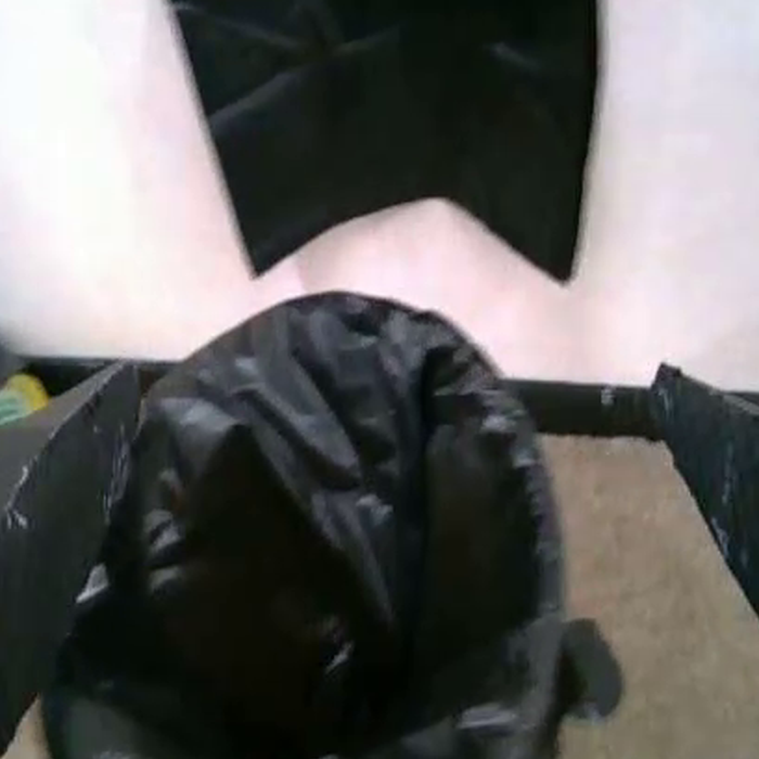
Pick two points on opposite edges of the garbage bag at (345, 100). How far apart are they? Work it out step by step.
Actual span ≈ 26.2 cm
Opposite edges: (201, 100), (592, 100)
Apparent span = 592 − 201 = 391 px
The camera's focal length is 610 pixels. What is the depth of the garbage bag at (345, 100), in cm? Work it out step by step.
Depth = focal length × actual span ÷ apparent span = 610 × 26.2 ÷ 391 = 40.9 cm
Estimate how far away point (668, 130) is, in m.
0.43
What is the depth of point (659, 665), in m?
0.49
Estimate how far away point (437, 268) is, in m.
0.56
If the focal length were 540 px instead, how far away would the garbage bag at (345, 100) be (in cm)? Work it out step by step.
Depth = focal length × actual span ÷ apparent span = 540 × 26.2 ÷ 391 = 36.2 cm
